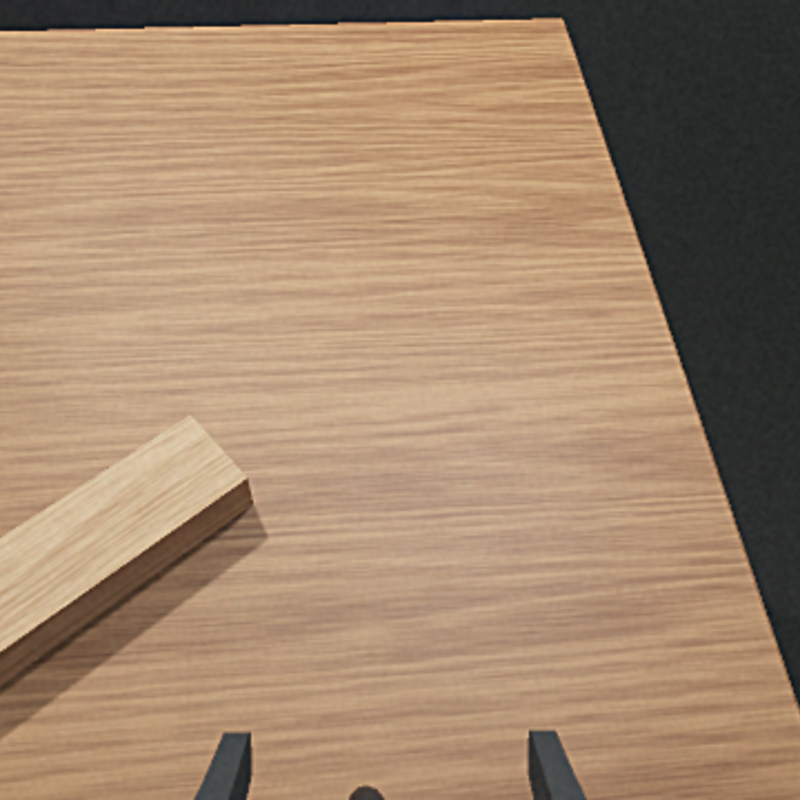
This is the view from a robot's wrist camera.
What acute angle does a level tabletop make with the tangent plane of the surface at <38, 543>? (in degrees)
0
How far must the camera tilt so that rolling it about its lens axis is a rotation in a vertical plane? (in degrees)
55
